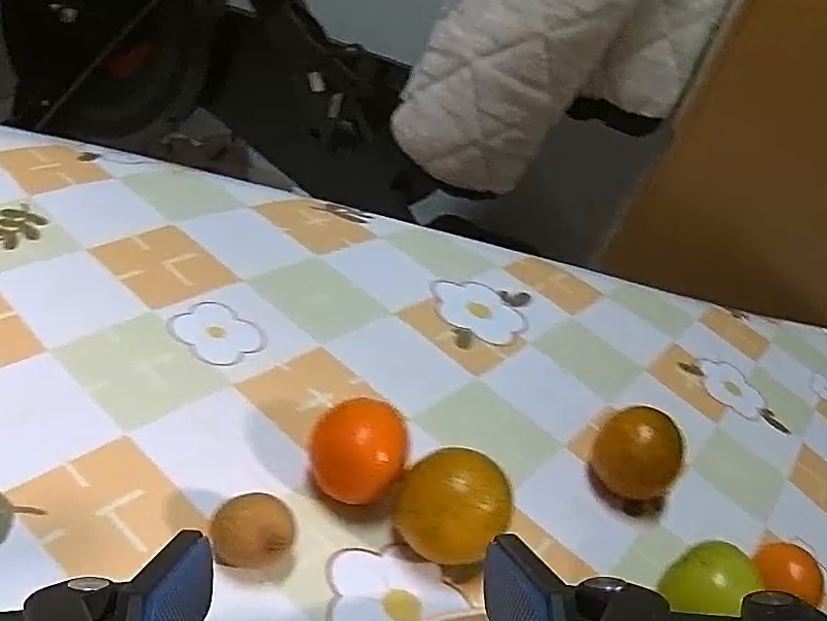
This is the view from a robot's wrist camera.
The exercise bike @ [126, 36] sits 111 cm from the camera.
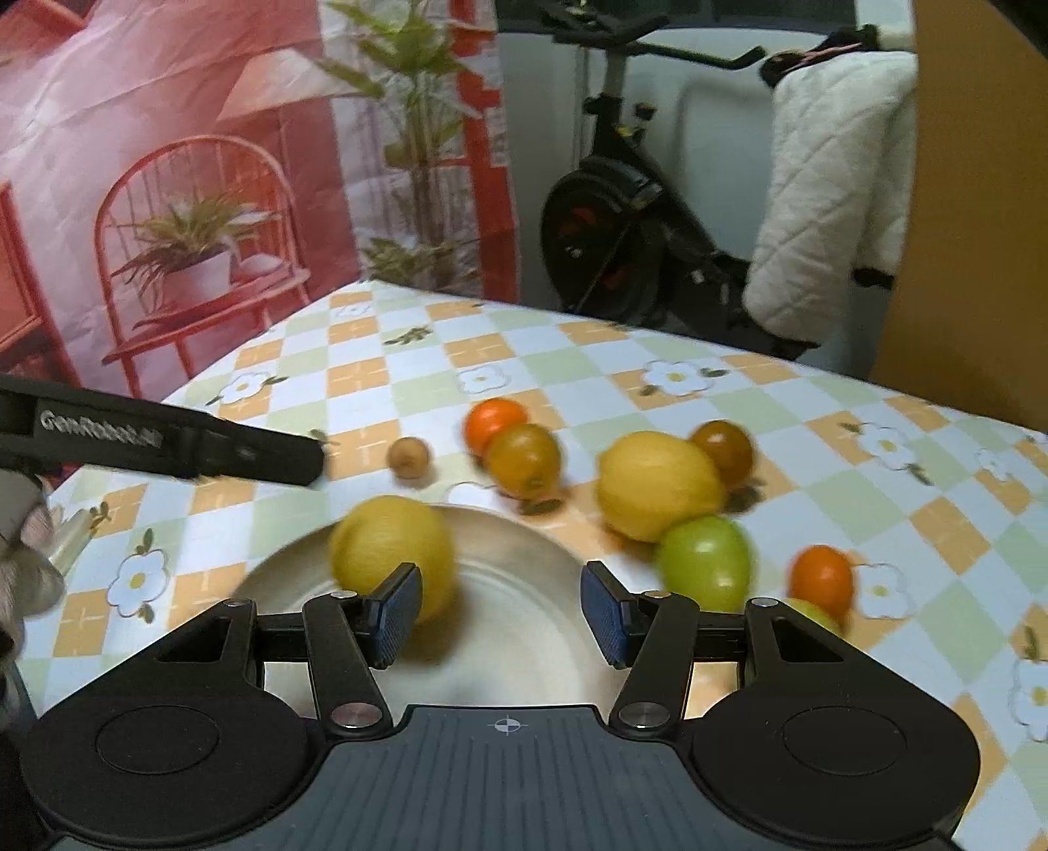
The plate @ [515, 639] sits 21 cm from the camera.
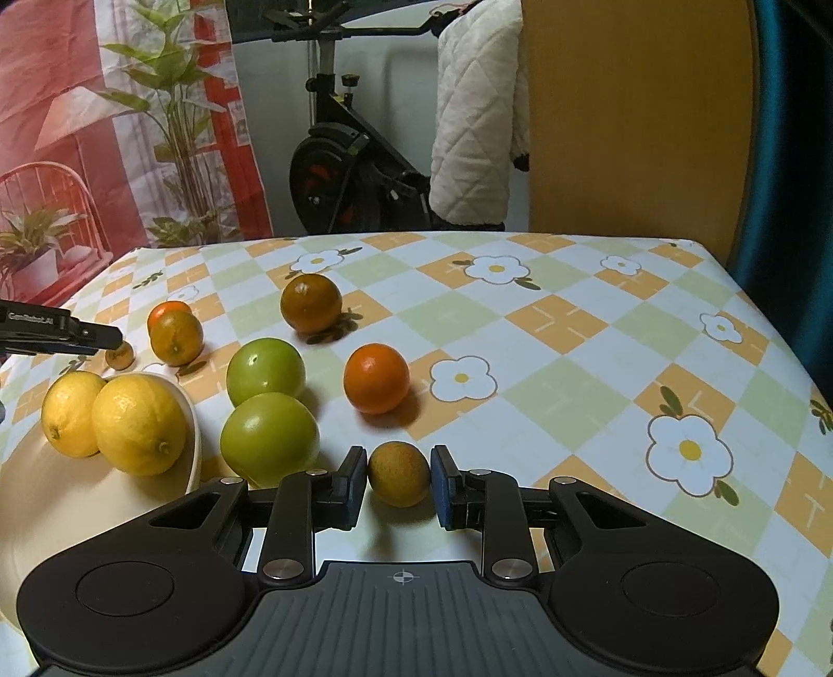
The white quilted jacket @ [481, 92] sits 55 cm from the camera.
